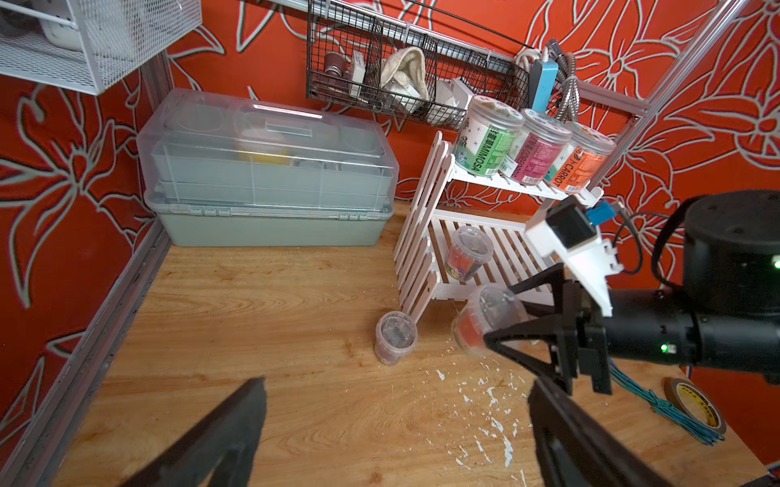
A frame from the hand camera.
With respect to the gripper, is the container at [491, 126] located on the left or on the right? right
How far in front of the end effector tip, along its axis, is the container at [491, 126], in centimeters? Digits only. 33.6
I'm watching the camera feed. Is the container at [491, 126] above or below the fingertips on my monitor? above
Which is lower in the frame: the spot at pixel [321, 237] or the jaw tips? the jaw tips
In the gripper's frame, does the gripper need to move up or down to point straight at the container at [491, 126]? up
